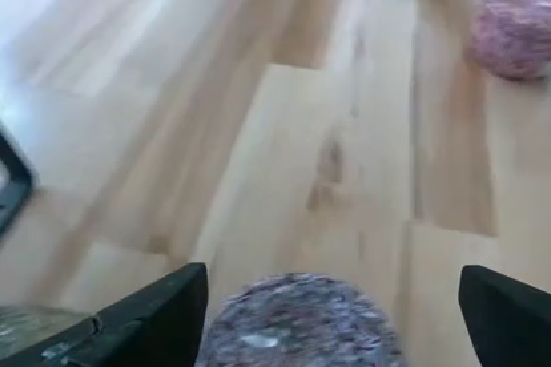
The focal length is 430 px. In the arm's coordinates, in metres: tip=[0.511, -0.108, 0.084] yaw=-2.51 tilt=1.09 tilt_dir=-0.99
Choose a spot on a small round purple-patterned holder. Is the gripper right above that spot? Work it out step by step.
Small round purple-patterned holder: pixel (301, 361)
Spot straight below the gripper: (329, 321)
Offset right in the picture ~ -0.008 m
Offset up in the picture ~ -0.011 m
Picture right, in the arm's axes = (cos(yaw), sin(yaw)) = (cos(-2.51), sin(-2.51)) = (-0.807, -0.590)
Picture up, in the arm's axes = (-sin(yaw), cos(yaw)) = (0.590, -0.807)
Move = offset right * picture right + offset up * picture up = -0.008 * (-0.807, -0.590) + (-0.011) * (0.590, -0.807) = (0.000, 0.014) m
Goal = tip + move = (0.511, -0.108) + (0.000, 0.014) = (0.511, -0.094) m
Distance to move = sqrt(0.000**2 + 0.014**2) = 0.014 m
Lined up (within 0.02 m)? 0.014 < 0.02, so yes
